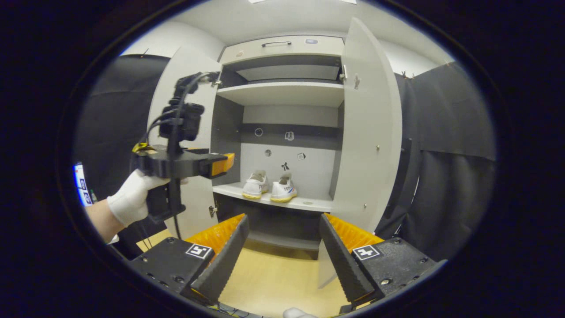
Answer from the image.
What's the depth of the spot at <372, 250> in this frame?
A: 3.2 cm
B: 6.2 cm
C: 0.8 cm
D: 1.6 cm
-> B
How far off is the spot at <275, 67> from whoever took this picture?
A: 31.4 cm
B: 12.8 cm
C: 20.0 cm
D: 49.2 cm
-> D
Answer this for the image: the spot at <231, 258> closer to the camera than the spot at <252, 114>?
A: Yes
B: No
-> A
